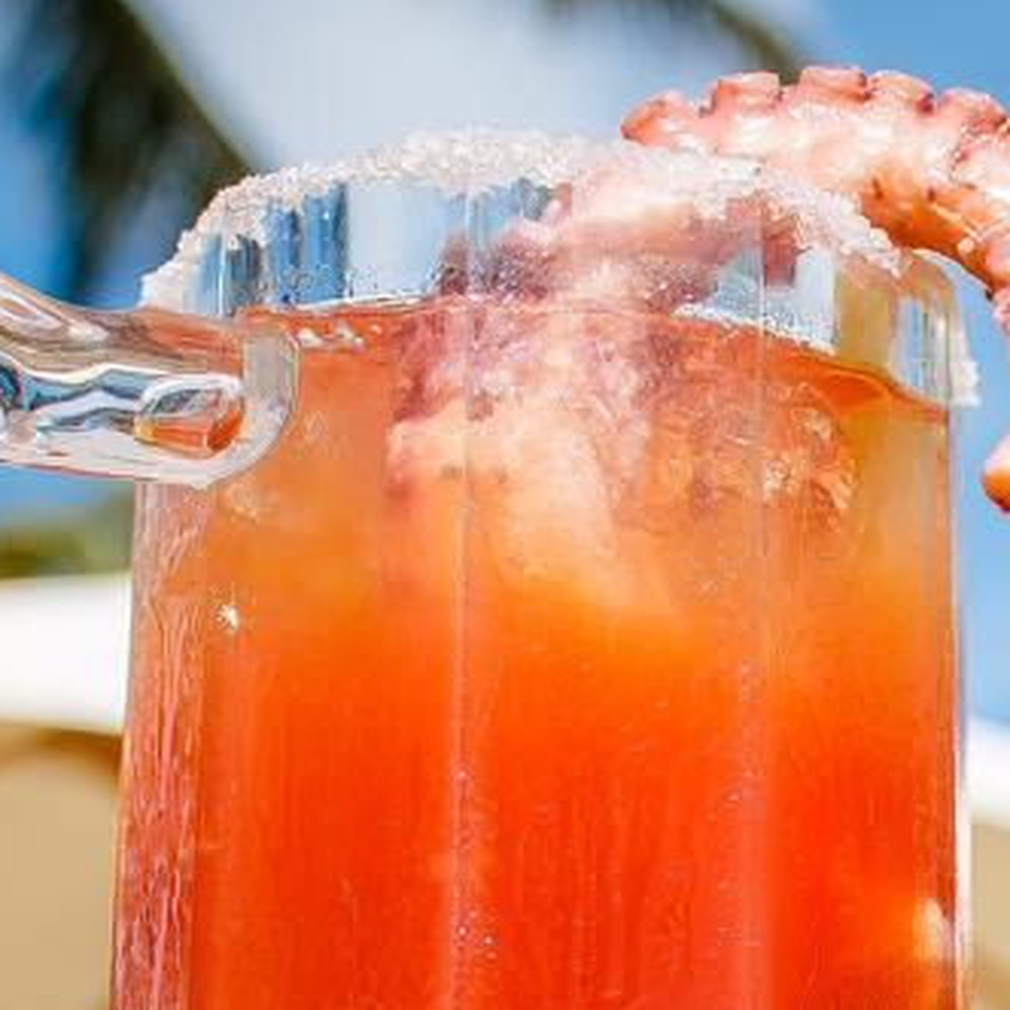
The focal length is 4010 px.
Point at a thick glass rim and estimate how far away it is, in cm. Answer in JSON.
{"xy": [512, 187], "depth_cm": 35.8}
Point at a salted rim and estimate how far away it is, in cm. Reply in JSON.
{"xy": [512, 165], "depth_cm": 35.9}
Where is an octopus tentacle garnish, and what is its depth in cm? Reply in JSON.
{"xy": [975, 226], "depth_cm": 37.1}
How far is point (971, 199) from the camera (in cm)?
37.1
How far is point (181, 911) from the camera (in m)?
0.35
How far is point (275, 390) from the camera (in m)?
0.35
